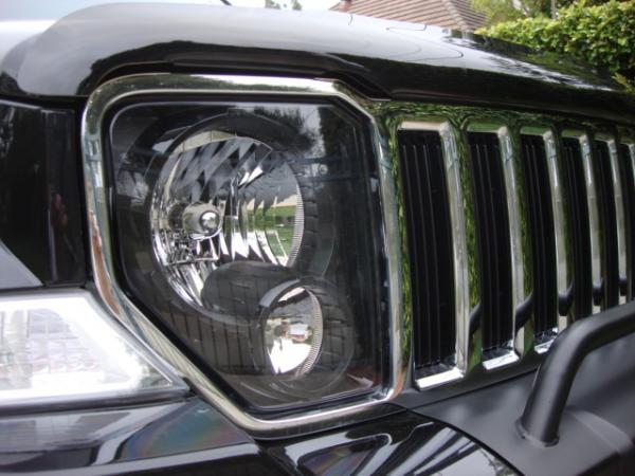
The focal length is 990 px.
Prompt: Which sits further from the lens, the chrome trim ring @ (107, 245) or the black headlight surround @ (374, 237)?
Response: The black headlight surround.

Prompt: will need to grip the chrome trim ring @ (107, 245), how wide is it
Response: Around 34.5 centimeters.

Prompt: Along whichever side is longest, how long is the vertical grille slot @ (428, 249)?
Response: Around 23.7 centimeters.

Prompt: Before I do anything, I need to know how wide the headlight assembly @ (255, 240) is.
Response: Around 24.0 centimeters.

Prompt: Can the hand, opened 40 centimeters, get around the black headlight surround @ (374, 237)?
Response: Yes.

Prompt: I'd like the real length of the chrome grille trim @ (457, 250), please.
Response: Around 25.5 centimeters.

